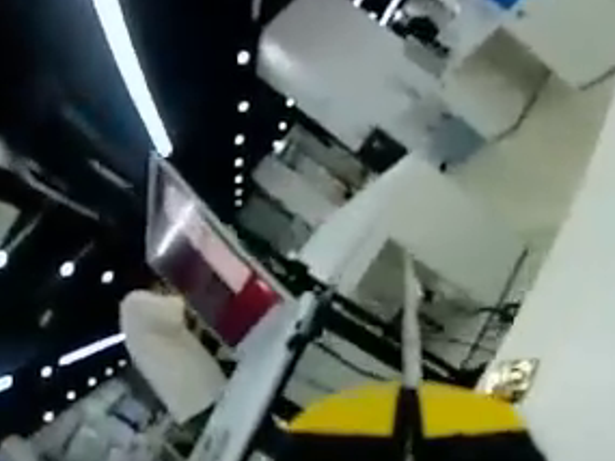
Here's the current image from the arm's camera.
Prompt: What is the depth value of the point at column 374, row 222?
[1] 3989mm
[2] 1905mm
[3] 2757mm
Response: 2

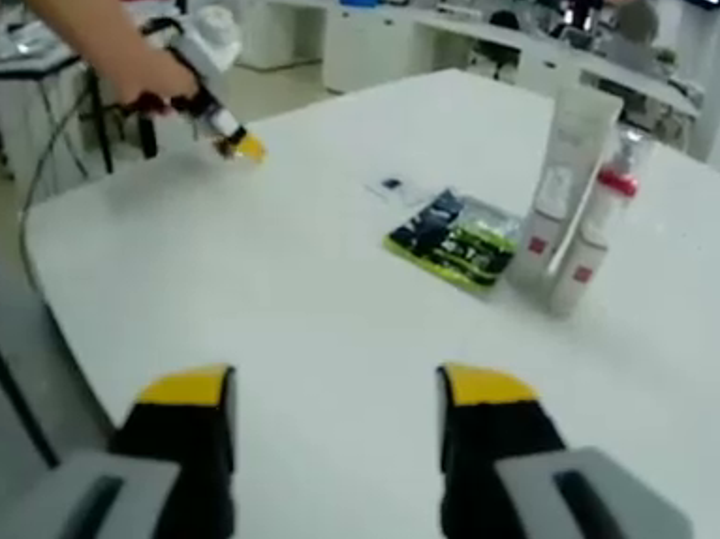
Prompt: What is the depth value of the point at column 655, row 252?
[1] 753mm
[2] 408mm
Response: 2

